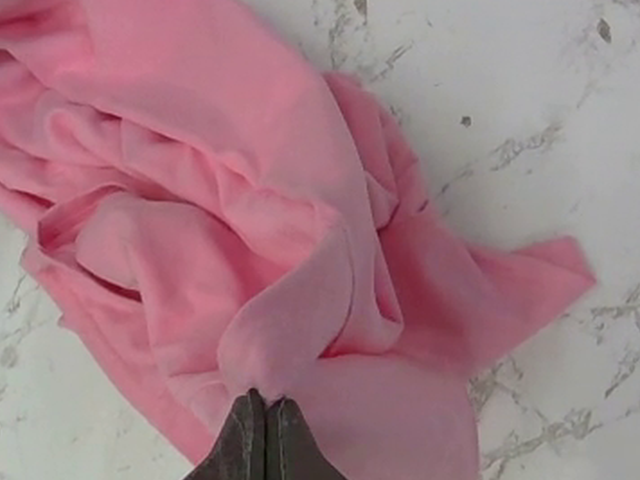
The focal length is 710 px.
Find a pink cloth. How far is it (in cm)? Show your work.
Location: (218, 198)
Edges: (104, 370), (320, 74)
Size in pixels = √((320 − 104)² + (370 − 74)²) = 366 px
Real size ≈ 18.3 cm
Distance = focal length × real size / size in pixels = 710 × 18.3 / 366 = 35.5 cm
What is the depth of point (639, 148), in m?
0.334
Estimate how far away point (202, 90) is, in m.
0.351
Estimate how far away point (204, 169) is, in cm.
34.1
